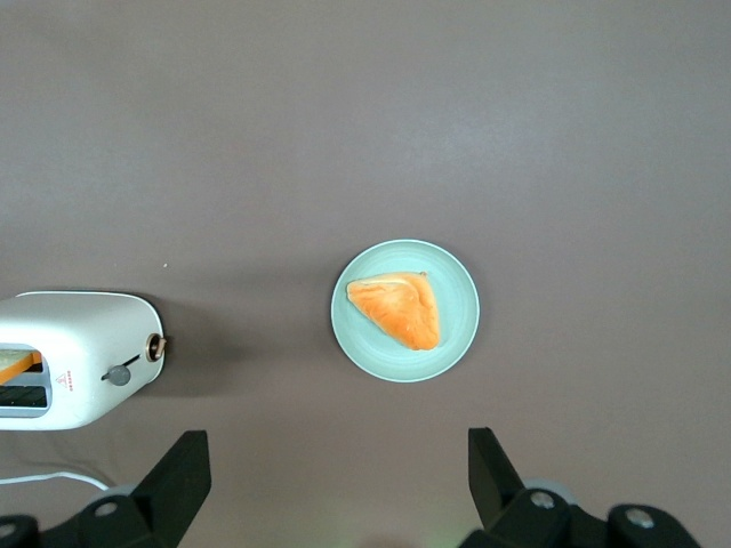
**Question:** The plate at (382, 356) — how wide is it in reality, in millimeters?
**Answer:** Something like 202 millimeters.

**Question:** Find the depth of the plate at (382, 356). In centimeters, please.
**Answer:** Estimated at 62.0 centimeters.

